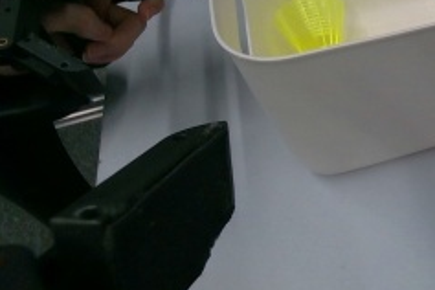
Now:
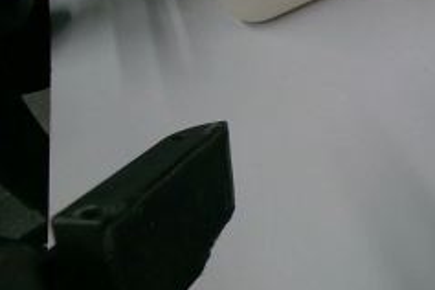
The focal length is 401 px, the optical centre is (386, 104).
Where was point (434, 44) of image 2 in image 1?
out of view
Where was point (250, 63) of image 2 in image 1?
[311, 228]
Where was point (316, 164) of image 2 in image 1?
out of view
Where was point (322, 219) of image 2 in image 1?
out of view
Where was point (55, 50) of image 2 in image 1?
[108, 128]
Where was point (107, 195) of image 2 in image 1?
on the gripper
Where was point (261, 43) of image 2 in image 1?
[325, 200]
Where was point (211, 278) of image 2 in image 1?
out of view
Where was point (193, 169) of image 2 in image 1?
on the gripper
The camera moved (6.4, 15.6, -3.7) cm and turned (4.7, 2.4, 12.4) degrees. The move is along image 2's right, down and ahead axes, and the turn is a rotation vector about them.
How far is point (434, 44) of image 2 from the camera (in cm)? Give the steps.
In image 1: out of view, so can't triangulate
Depth ~ 29.4 cm
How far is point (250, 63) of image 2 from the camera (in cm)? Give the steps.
In image 1: (311, 228)
Lens distortion: small
Corrected for the turn = (311, 228) rotated by (-4.7, -2.4, -12.4) degrees = (324, 282)
Parallax in y = 282 - 63 = 219 px
Pixels from centre = 282 - 104 = 178 px
Depth = (focal length * move down - pixels from centre * move ahead) / parallax = (401 * 15.6 - 178 * (-3.7)) / 219 = (6255.6 - (-658.6)) / 219 = 6914.2 / 219 = 31.6 cm
